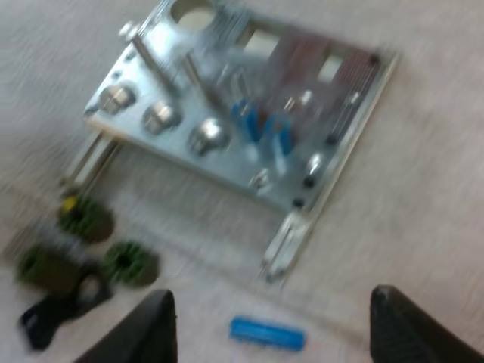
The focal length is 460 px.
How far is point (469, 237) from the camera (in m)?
0.418
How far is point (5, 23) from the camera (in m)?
0.585
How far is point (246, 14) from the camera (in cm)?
46.8
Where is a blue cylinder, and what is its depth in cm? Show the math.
Location: (247, 329)
Edge pixels: (231, 326), (305, 341)
Span in pixels = √((305 - 231)² + (341 - 326)²) = 76 px
Physical span ≈ 6.5 cm
Depth = focal length × physical span / span in pixels = 460 × 6.5 / 76 = 39.3 cm
